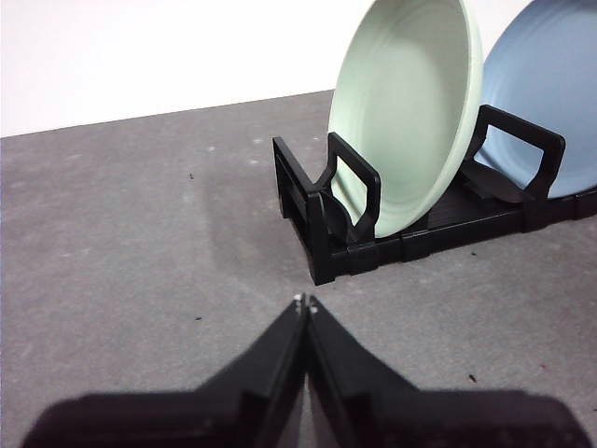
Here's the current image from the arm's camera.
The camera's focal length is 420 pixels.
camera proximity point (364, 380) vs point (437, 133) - Point (364, 380).
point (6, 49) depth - 25in.
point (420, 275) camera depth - 13in.
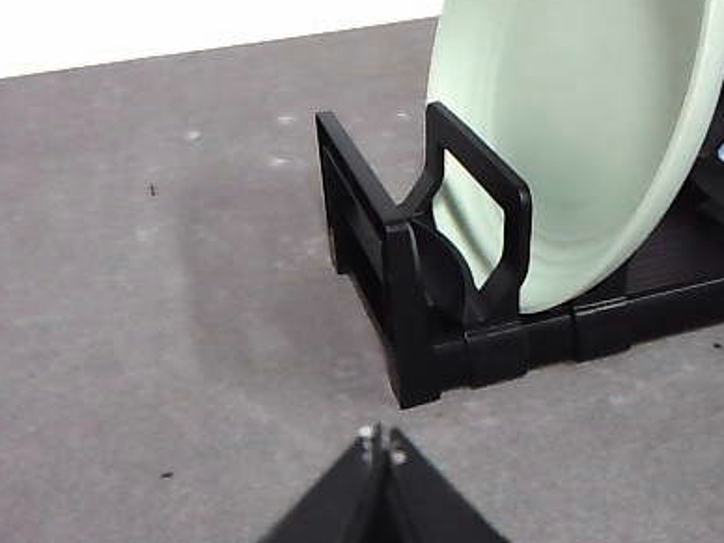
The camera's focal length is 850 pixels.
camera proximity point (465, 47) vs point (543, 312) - Point (543, 312).
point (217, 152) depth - 22in.
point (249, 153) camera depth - 22in.
